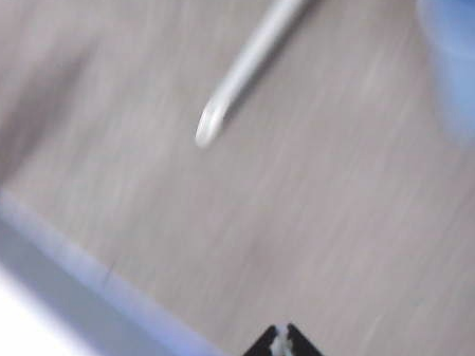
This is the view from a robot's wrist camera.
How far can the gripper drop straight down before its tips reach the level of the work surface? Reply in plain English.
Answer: The drop is 19.5 cm.
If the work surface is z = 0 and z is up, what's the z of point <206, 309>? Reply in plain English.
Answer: Its height is 0.0 cm.
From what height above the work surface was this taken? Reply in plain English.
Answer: It's 32.3 cm up.
